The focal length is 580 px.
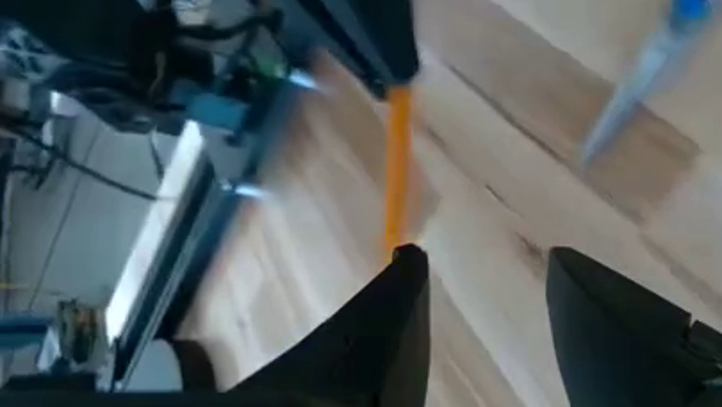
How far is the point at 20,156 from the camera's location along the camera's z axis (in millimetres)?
5231

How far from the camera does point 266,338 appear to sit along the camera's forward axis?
449 millimetres

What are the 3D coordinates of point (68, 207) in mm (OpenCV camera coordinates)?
(-2417, 27, 5231)

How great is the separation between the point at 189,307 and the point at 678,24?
49.7 cm

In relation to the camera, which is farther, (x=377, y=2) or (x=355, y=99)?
(x=355, y=99)

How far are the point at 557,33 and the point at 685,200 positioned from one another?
0.106 m

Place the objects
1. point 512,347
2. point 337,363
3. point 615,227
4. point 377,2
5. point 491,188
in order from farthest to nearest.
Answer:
1. point 491,188
2. point 512,347
3. point 615,227
4. point 377,2
5. point 337,363

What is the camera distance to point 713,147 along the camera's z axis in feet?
0.636

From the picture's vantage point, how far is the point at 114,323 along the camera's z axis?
28.31 inches

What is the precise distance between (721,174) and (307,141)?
30.9 centimetres

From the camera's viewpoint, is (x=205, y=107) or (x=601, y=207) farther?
(x=205, y=107)

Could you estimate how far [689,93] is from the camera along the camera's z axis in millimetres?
204

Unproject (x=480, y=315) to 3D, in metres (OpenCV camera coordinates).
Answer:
(0.058, 0.054, 0.277)

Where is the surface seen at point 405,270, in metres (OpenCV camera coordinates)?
(0.007, 0.011, 0.094)

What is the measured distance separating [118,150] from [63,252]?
135.9cm

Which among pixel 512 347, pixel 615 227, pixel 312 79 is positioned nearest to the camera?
pixel 615 227

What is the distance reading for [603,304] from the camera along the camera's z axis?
77mm

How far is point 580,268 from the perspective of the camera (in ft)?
0.300

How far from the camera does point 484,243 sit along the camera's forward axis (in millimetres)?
282

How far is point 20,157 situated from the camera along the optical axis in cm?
523.7

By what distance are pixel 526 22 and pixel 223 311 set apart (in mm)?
361

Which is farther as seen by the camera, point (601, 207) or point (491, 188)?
point (491, 188)

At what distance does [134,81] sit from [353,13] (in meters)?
0.322
